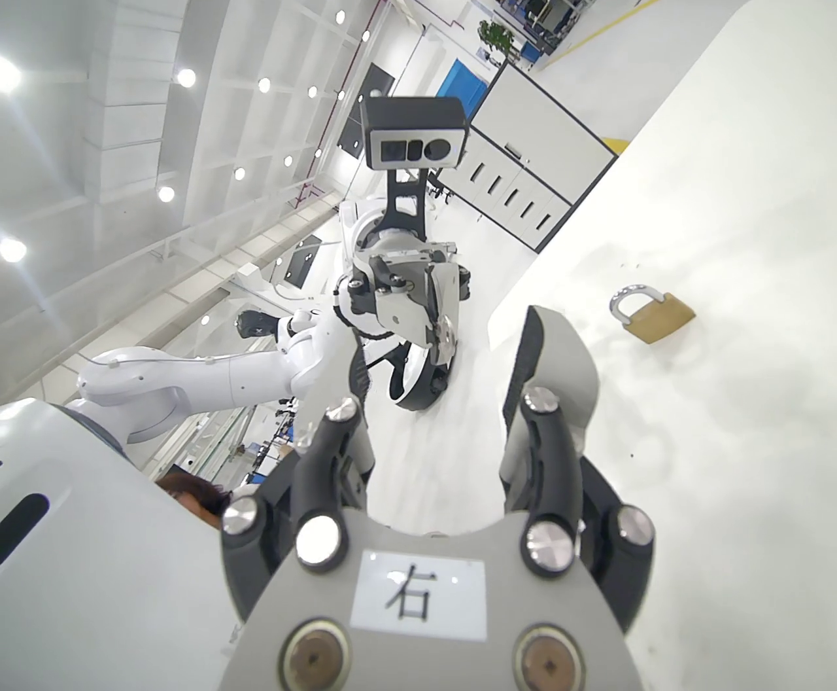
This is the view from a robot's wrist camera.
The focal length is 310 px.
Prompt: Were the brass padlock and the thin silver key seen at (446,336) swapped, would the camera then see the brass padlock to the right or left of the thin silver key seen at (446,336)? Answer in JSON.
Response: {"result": "left"}

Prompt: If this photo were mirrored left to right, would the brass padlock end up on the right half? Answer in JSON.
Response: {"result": "no"}

